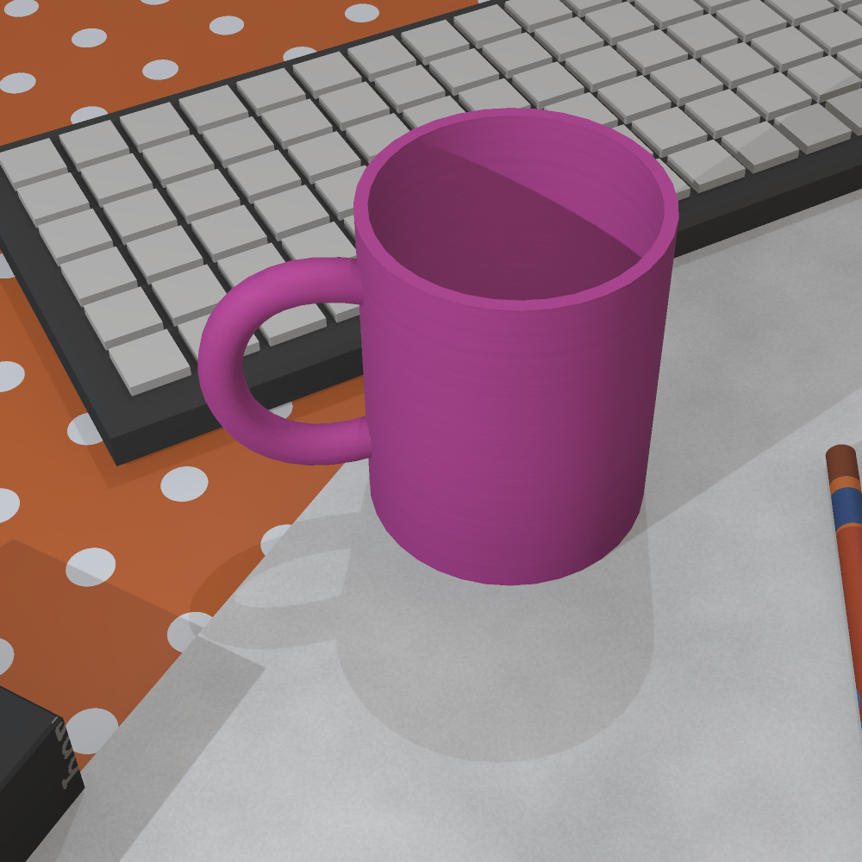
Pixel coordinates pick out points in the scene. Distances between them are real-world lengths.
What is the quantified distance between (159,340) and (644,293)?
0.470 feet

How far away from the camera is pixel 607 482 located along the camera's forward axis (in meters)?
0.357

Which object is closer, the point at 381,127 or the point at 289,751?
the point at 289,751

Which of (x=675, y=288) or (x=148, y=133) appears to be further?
(x=148, y=133)

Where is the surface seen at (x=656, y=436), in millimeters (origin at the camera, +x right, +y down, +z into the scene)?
(57, 1, 405)

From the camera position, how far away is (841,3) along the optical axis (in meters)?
0.518

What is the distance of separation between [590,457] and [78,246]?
0.554 feet

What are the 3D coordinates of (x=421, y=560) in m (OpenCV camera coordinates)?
(-0.002, 0.031, 0.377)

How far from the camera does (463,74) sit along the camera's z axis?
492 mm

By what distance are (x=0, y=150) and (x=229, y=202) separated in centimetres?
7.7

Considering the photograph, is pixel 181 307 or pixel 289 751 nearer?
pixel 289 751

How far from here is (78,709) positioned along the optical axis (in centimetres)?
35.2

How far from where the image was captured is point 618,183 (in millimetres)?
355

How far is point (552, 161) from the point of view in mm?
362

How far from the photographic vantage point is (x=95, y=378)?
405 mm

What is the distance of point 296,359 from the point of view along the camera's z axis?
409 millimetres

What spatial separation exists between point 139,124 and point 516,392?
20.1 centimetres
